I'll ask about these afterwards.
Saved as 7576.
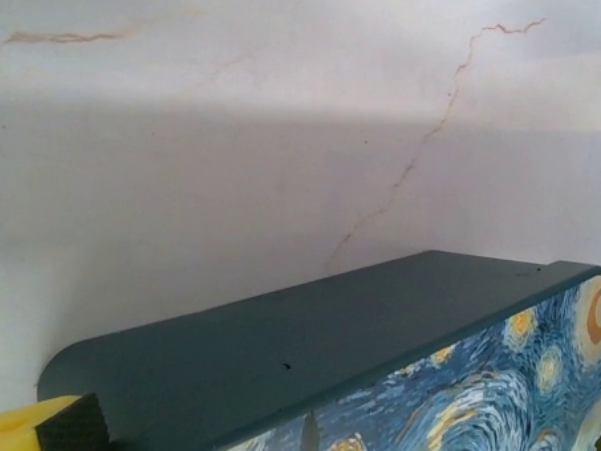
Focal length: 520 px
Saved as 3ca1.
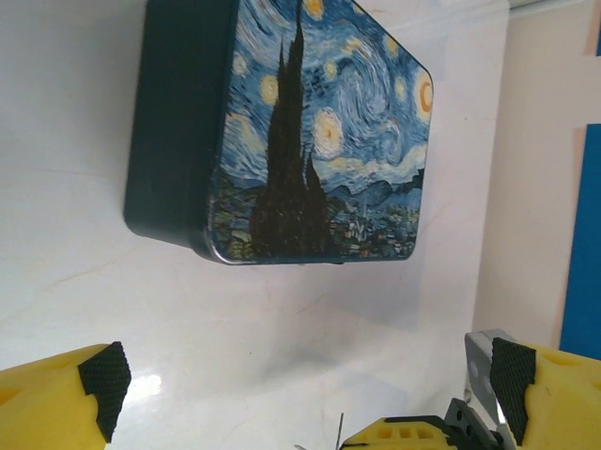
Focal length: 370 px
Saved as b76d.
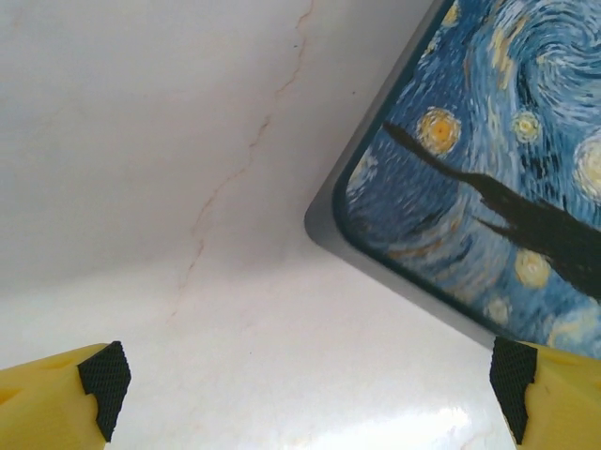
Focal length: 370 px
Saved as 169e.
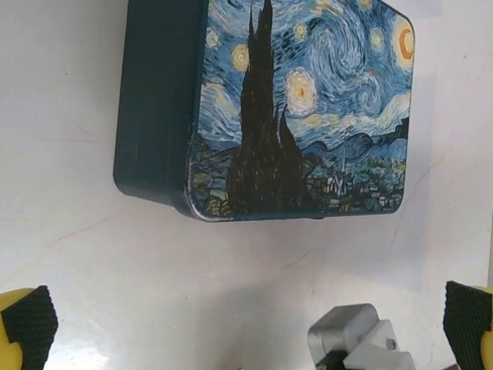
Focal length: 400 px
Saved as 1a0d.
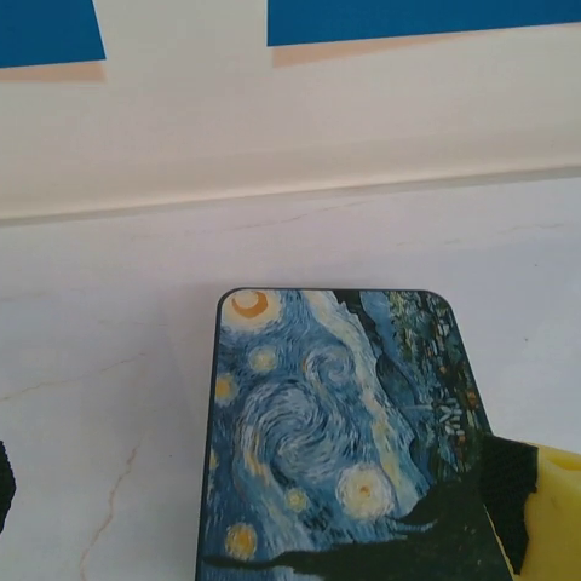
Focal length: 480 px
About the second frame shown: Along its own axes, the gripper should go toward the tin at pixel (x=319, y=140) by 0.6 centimetres right and 3.3 centimetres up.
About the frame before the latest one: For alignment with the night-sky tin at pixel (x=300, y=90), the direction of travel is right.
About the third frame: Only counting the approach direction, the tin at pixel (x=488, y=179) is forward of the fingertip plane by 2.8 centimetres.
